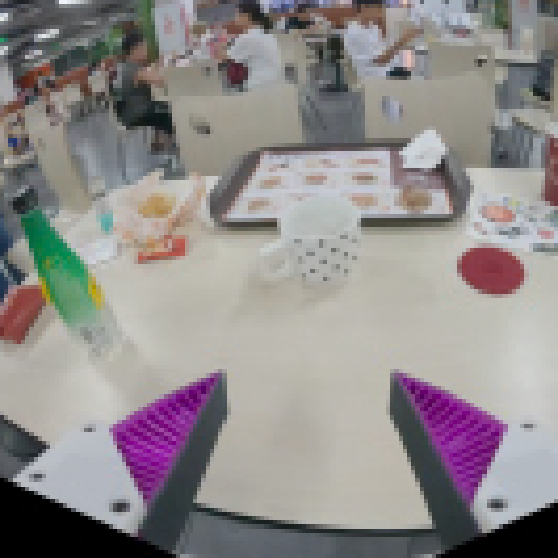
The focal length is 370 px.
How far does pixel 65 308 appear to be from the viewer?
330mm

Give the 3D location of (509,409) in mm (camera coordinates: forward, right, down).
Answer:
(261, 198, 121)

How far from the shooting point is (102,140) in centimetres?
411.8

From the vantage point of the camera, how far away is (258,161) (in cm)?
72.6

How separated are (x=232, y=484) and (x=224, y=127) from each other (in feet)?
2.760

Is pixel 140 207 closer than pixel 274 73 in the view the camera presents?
Yes

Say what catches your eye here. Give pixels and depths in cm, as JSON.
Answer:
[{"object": "bench", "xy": [245, 119], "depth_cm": 86.8}]

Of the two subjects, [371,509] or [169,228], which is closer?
[371,509]

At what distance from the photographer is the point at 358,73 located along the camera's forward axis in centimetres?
217.4

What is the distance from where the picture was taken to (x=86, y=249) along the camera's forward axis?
1.932 feet

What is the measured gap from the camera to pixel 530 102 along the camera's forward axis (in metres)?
1.793

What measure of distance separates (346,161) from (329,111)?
3069 mm

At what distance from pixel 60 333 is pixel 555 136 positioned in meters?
0.772

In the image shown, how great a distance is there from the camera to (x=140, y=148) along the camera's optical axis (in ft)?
11.056

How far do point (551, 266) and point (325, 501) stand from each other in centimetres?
38.2

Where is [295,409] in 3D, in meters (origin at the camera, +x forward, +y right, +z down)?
(0.315, 0.013, 0.117)

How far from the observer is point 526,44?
3328 millimetres

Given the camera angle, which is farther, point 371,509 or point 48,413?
point 48,413
